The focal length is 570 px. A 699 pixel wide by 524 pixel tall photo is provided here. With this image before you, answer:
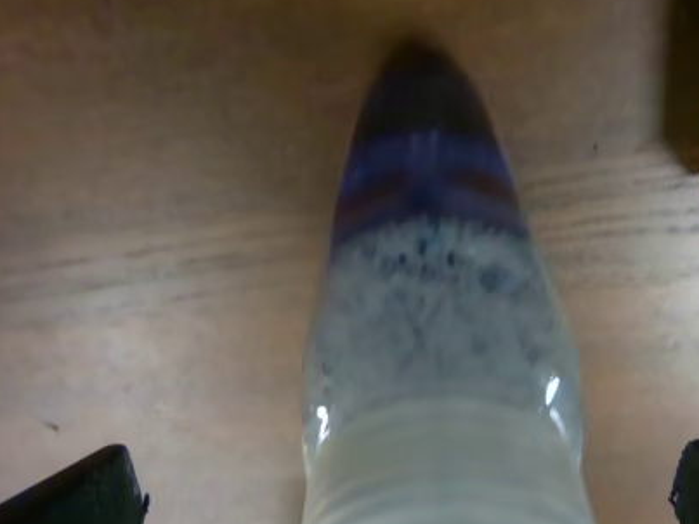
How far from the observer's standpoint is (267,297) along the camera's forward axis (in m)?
0.209

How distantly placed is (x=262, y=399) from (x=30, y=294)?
94 mm

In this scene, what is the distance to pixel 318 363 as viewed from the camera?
0.085 metres

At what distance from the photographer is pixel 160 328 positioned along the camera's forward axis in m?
0.222

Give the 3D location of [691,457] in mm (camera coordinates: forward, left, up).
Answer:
(85, -56, -32)

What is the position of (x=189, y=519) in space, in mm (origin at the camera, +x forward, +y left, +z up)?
(290, 80, -130)

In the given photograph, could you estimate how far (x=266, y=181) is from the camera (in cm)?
18.4

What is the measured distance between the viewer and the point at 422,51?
0.157m

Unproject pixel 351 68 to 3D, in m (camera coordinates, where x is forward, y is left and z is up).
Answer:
(0.162, -0.001, 0.055)

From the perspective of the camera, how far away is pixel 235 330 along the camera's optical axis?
0.219 m

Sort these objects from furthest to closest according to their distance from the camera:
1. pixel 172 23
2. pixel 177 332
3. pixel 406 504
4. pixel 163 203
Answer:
1. pixel 177 332
2. pixel 163 203
3. pixel 172 23
4. pixel 406 504

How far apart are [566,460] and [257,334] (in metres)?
0.160

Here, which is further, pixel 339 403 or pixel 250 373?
pixel 250 373

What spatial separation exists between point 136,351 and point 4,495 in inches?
5.16

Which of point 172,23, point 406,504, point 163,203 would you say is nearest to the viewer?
point 406,504

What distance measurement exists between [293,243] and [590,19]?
114 millimetres

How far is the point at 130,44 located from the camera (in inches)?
6.53

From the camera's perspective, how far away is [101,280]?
213 millimetres

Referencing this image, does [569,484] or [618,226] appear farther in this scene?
[618,226]

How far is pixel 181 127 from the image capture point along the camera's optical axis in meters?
0.177

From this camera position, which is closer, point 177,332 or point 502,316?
point 502,316

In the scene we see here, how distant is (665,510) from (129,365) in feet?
0.835

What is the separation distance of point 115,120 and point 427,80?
0.095m
